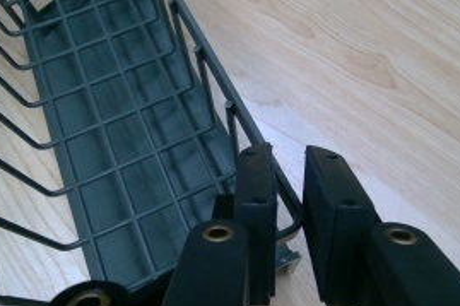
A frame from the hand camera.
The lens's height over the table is 20.3 cm.
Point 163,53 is 2.7 cm above the table.
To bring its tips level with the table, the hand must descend 9.8 cm.
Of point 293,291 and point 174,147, point 293,291 is lower.
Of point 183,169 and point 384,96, point 183,169 is higher.
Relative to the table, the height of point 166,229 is 2.0 cm.
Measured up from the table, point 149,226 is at 2.0 cm.
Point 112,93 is 2.2 cm above the table.
